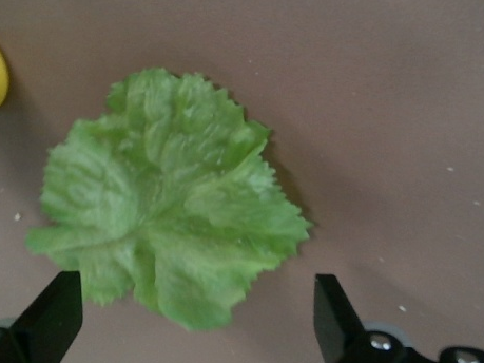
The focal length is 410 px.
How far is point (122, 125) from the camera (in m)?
0.192
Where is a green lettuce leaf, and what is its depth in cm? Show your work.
Pixel: (168, 207)
Opposite edges: (75, 122), (250, 283)
Apparent size = sqrt((250 - 75)**2 + (283 - 122)**2) = 238 px
Real size ~ 11.0 cm
Depth = focal length * real size / apparent size = 410 * 11.0 / 238 = 18.9 cm
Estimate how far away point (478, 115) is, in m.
0.137
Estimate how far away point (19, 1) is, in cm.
21.2
